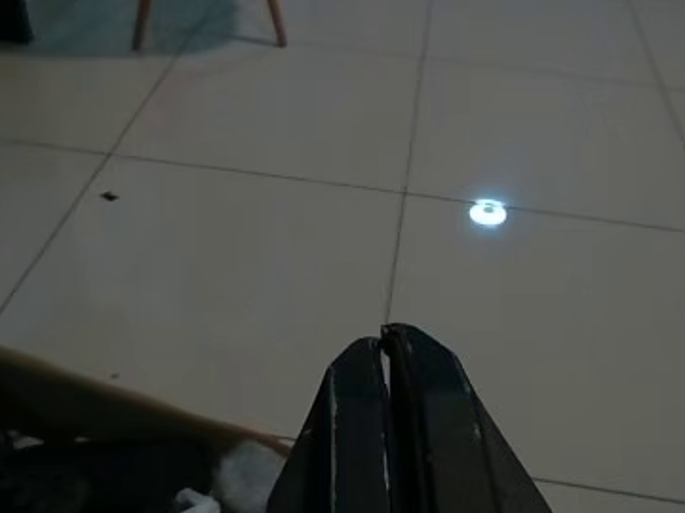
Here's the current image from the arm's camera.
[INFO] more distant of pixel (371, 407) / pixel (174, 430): pixel (174, 430)
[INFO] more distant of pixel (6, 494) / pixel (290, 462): pixel (6, 494)
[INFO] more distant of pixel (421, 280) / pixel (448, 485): pixel (421, 280)
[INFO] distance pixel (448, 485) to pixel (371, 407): 0.014 metres
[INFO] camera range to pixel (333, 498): 0.076 metres
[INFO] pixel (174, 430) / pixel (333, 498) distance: 0.704 metres
